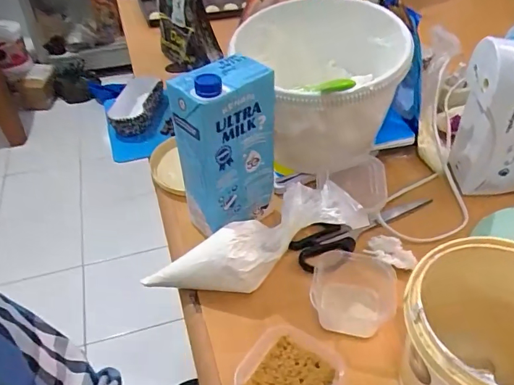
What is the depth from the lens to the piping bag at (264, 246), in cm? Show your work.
Edge pixels: (149, 286), (331, 181)
Physical span across the line of sight ≈ 21.9 cm
Apparent span = √((331 − 149)² + (286 − 181)²) = 210 px
Focal length ≈ 440 px
Depth = focal length × physical span ÷ apparent span = 440 × 21.9 ÷ 210 = 45.9 cm
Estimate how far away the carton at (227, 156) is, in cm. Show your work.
Edge pixels: (215, 61), (245, 220)
Physical span across the line of sight ≈ 17.7 cm
Apparent span = √((245 − 215)² + (220 − 61)²) = 162 px
Depth = focal length × physical span ÷ apparent span = 440 × 17.7 ÷ 162 = 48.1 cm
